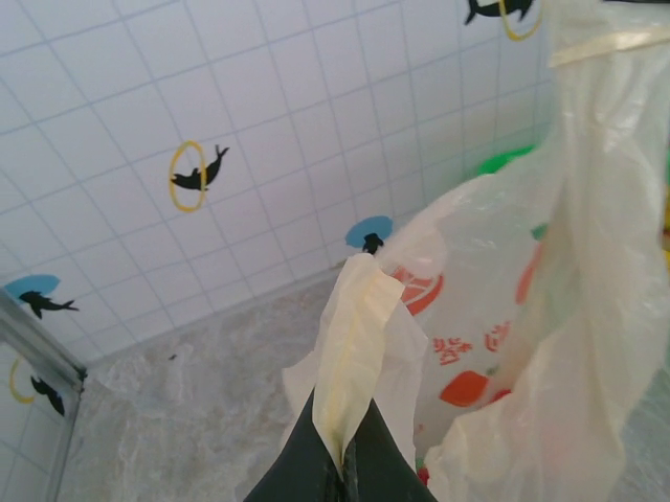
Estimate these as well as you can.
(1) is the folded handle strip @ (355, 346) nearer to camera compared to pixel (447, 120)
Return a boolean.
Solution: true
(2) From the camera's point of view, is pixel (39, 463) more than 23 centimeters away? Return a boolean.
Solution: true
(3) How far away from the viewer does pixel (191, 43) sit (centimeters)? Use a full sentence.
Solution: From where the picture was taken, pixel (191, 43) is about 49.6 centimeters away.
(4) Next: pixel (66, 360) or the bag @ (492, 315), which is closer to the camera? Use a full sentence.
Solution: Comparing pixel (66, 360) with the bag @ (492, 315), the nearer to the camera is the bag @ (492, 315).
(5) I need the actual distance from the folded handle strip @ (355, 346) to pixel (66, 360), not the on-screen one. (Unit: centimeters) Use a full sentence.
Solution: Measured in 3D, the distance from the folded handle strip @ (355, 346) to pixel (66, 360) is 77.1 centimeters.
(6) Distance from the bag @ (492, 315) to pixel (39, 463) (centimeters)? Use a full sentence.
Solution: In the real scene, pixel (39, 463) and the bag @ (492, 315) are separated by 66.0 centimeters, point to point.
